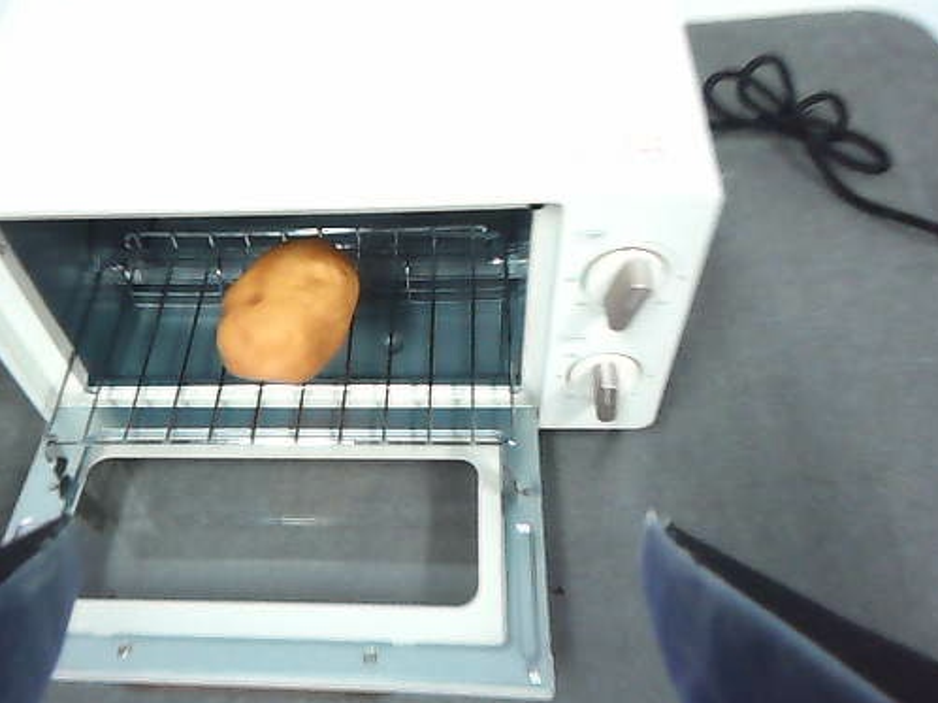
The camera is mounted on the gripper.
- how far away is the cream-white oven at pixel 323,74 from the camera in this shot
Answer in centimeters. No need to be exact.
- The cream-white oven at pixel 323,74 sits about 42 cm away.
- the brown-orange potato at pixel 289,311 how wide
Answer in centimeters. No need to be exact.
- That'd be about 7 cm.
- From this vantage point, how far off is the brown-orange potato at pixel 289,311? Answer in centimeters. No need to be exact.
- The depth is 42 cm.
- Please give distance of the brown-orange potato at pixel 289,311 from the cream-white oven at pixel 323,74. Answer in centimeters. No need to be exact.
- 12 cm
